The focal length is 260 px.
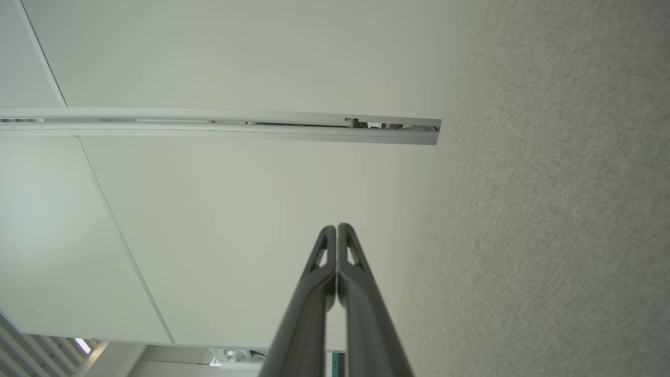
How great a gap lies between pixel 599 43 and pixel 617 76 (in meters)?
0.025

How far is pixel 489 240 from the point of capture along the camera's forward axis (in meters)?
0.222

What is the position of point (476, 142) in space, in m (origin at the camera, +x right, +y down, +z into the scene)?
(0.142, -0.066, 0.257)

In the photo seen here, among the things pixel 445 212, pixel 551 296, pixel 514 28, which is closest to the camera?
pixel 551 296

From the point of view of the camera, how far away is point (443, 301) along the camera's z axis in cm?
31.7

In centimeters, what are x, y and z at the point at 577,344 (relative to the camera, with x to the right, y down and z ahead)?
(13.5, 7.6, 13.6)

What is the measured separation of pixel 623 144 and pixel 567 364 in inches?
4.87

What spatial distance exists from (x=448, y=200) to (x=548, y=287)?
6.52 inches

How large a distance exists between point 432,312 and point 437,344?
41 millimetres

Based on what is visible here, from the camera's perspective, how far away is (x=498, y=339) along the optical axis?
20.2 cm

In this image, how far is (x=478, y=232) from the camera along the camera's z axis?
239 mm

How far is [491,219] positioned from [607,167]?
0.322ft

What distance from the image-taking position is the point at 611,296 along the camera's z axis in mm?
120

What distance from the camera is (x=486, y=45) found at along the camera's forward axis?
24.8cm

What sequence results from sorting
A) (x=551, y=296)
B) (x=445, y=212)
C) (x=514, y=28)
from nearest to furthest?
(x=551, y=296) < (x=514, y=28) < (x=445, y=212)

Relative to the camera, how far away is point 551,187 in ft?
0.528

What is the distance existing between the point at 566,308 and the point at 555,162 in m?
0.089

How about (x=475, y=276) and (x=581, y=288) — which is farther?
(x=475, y=276)

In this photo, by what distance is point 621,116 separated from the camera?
122mm

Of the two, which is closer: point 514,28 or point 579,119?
point 579,119

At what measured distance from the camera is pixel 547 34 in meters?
0.172

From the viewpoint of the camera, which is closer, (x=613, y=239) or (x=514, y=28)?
(x=613, y=239)

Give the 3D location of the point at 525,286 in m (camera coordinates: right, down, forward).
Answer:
(0.134, 0.055, 0.177)
